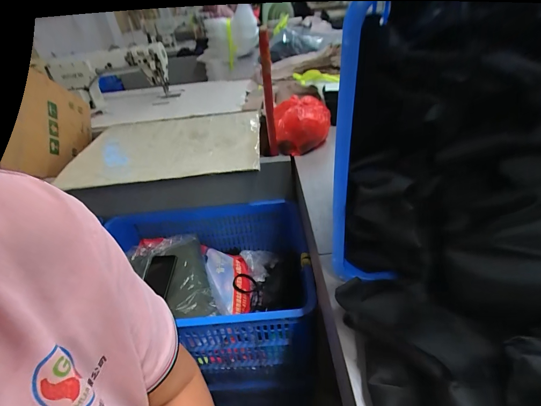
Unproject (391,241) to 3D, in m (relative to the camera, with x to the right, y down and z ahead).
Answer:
(0.166, 0.053, 0.416)

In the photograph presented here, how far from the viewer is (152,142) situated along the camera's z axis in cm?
100.7

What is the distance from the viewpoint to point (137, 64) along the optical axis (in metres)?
1.276

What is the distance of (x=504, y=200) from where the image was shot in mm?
390

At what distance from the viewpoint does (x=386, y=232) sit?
15.93 inches

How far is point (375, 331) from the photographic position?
37.4cm

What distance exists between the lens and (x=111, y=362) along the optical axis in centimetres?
23.9

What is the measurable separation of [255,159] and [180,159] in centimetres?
22.6

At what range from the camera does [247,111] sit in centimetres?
109.4

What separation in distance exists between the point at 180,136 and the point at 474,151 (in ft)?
2.922

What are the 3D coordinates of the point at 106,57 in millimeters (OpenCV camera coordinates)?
(-694, -617, 1283)

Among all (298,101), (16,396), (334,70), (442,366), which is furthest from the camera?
(334,70)

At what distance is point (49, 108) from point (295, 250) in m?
0.880

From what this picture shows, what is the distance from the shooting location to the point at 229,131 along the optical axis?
1036 millimetres

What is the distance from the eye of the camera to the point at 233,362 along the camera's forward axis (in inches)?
29.83

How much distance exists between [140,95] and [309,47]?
0.843 m

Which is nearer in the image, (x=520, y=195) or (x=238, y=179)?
(x=520, y=195)

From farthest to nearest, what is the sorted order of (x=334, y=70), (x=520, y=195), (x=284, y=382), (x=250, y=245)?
(x=334, y=70), (x=250, y=245), (x=284, y=382), (x=520, y=195)

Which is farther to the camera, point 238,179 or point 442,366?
point 238,179

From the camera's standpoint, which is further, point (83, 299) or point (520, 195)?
point (520, 195)

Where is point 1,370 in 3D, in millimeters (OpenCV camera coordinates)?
(-143, 89, 161)

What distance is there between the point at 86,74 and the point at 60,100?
1.186 ft

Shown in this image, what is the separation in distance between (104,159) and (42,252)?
96.4 centimetres
